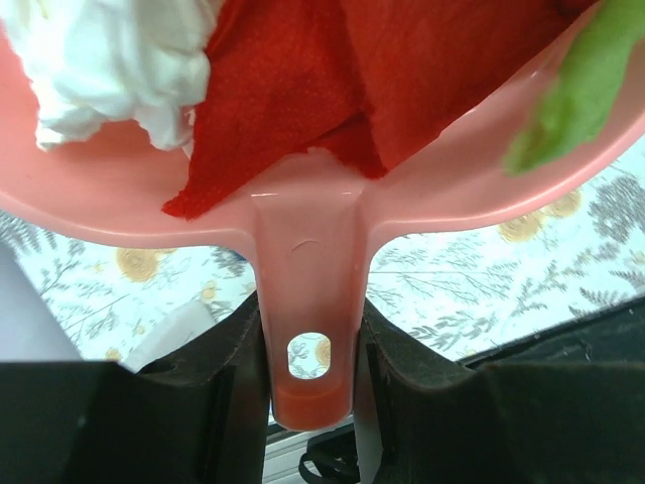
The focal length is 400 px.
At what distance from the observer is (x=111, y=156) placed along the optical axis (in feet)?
0.285

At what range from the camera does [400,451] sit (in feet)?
0.203

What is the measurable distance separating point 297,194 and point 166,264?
0.337m

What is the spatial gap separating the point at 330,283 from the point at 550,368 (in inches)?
2.62

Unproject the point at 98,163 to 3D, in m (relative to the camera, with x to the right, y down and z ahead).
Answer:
(-0.047, -0.018, 0.085)

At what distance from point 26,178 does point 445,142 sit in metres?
0.090

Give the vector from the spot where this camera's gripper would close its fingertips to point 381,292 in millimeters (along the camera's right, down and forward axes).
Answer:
(66, 28, 233)

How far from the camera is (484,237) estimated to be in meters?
0.360

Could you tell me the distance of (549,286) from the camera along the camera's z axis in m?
0.368

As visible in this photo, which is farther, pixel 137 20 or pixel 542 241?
pixel 542 241

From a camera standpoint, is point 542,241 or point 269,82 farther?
point 542,241

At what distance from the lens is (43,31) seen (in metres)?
0.064

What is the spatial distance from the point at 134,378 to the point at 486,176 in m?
0.079

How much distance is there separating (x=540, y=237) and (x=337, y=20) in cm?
35.0

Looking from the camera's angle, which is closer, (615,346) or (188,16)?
(188,16)

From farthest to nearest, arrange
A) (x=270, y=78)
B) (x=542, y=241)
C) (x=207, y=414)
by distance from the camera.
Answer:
1. (x=542, y=241)
2. (x=270, y=78)
3. (x=207, y=414)

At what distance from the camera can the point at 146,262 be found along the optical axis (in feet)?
1.291

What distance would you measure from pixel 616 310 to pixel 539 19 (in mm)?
396

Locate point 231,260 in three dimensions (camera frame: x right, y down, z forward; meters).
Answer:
(-0.081, 0.015, 0.385)

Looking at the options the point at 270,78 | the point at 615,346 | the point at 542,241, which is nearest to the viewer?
the point at 270,78

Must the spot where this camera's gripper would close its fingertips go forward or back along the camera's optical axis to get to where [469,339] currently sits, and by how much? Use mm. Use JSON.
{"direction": "forward", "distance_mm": 240}

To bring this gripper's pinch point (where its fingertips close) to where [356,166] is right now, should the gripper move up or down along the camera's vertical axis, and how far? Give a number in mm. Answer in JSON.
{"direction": "up", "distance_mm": 36}

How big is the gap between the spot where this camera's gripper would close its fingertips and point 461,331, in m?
0.287

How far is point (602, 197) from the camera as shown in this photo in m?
0.342

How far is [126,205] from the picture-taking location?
0.083 m

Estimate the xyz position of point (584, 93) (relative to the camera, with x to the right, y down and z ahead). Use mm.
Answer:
(54, -30, 78)

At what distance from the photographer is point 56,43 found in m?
0.064
